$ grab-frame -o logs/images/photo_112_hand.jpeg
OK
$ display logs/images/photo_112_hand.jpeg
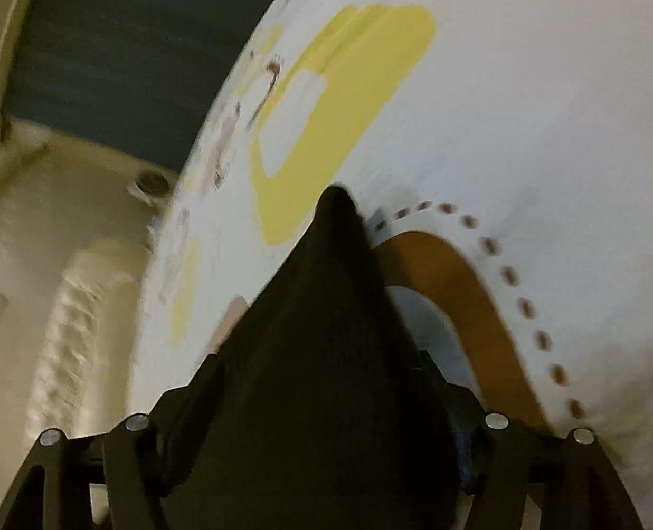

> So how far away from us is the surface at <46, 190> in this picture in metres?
Somewhere near 2.2 m.
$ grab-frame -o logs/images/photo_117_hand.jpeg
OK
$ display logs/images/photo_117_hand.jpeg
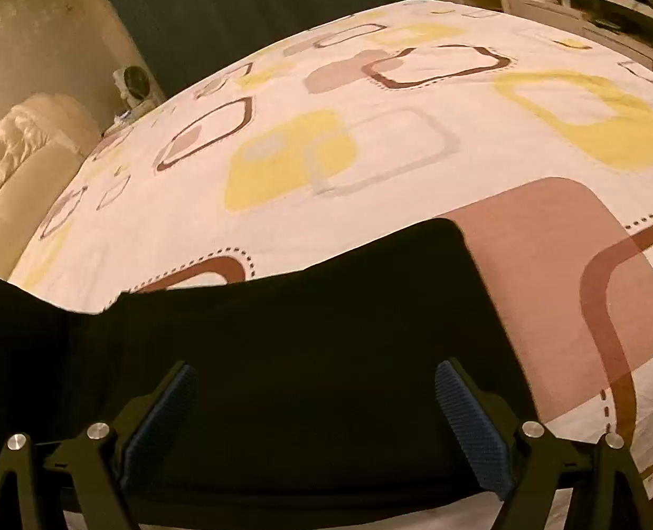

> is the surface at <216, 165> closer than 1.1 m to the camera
Yes
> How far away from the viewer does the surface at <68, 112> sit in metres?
That's 1.3 m.
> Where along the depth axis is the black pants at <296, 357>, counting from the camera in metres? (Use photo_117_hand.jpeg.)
Its depth is about 0.2 m.
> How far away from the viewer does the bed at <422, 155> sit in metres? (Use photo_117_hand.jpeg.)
I'd estimate 0.3 m.
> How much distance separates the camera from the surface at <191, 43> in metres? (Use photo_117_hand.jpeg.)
2.2 m from the camera.
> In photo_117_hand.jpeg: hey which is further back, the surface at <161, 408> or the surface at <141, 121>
The surface at <141, 121> is farther.
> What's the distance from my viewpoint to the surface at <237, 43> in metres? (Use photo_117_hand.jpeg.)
Roughly 2.3 m from the viewpoint.
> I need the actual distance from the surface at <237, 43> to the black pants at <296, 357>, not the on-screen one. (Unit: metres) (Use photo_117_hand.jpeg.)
Estimated: 3.0 m.
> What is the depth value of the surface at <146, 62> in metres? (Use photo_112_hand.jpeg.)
That's 2.1 m.
